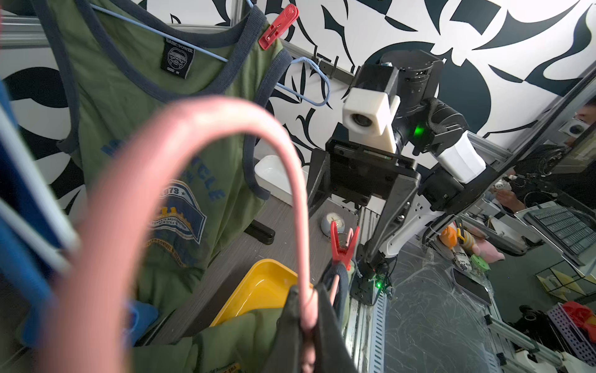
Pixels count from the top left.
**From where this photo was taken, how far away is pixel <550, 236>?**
0.544 m or so.

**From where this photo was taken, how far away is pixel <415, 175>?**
0.201 m or so.

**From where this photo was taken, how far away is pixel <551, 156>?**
0.482 m or so.

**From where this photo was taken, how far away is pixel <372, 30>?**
0.639 m or so.

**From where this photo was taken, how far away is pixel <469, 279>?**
0.833 m or so.

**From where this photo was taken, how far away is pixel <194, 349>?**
0.368 m or so.

